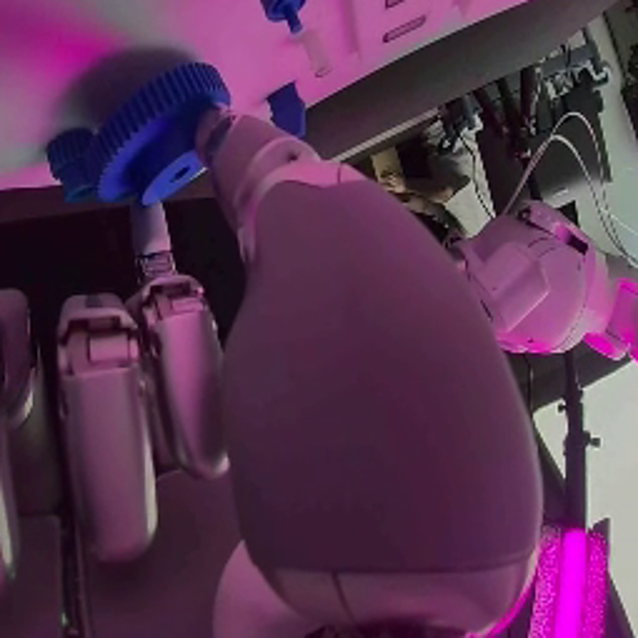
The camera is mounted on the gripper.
Seen from the camera, the surface at (x=48, y=98) lies at a depth of 8 centimeters.
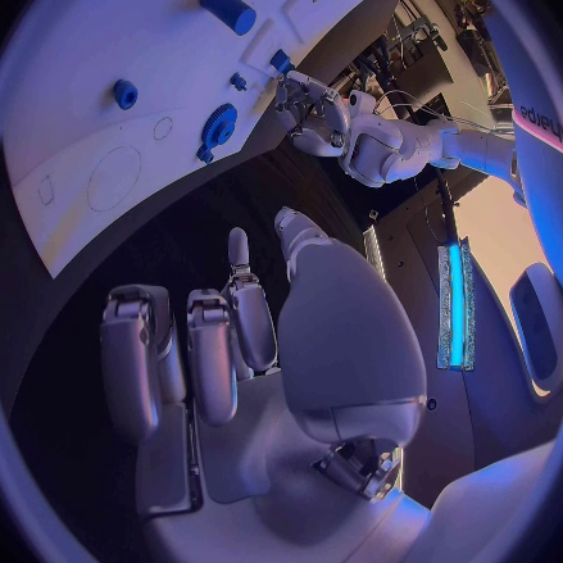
Seen from the camera, the surface at (x=168, y=158) lies at a depth of 16 centimeters.
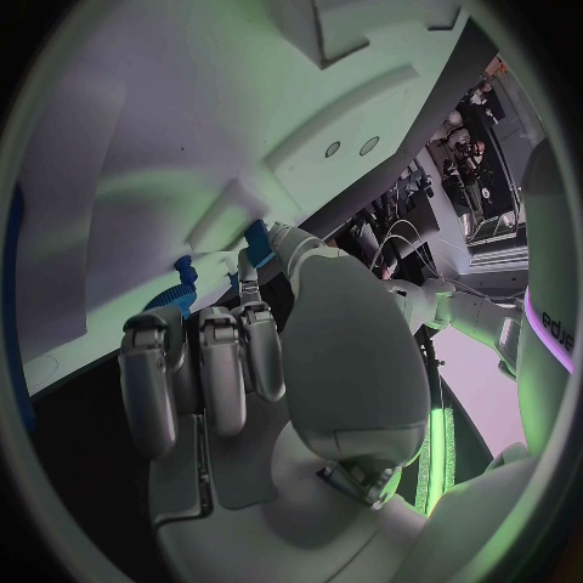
Seen from the camera, the surface at (x=267, y=202) lies at a depth of 11 centimeters.
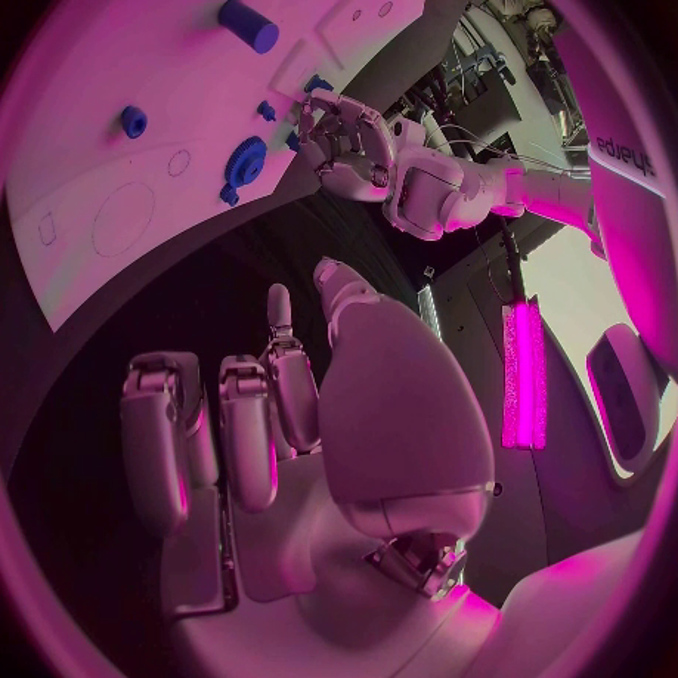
Seen from the camera, the surface at (x=296, y=117) lies at a depth of 19 centimeters.
